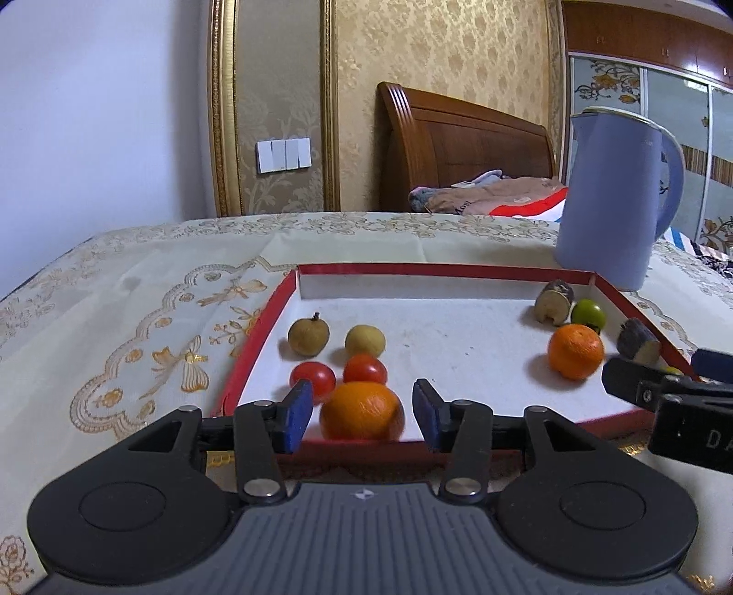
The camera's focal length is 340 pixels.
**depth of the orange seen at <360, 411>**
~15.3 centimetres

**Between the spot at <389, 37> and the spot at <510, 407>, what's closest to the camera?**
the spot at <510, 407>

**What's the distance to the spot at <149, 208> from the camera position?**
~76.2 centimetres

**Tell me the distance from the viewpoint to the spot at <578, 359>.**
~20.1 centimetres

**Depth-wise, the spot at <385, 65> or the spot at <637, 338>: which comes first?**
the spot at <637, 338>

**Let me check the distance from the orange seen at <360, 411> to the spot at <149, 208>.**
~88.8 centimetres

**Depth of the spot at <638, 342> from the viewer?**
~20.7 centimetres

**How long would a straight line from the spot at <385, 65> to the spot at <637, 338> be?**
~126.1 centimetres

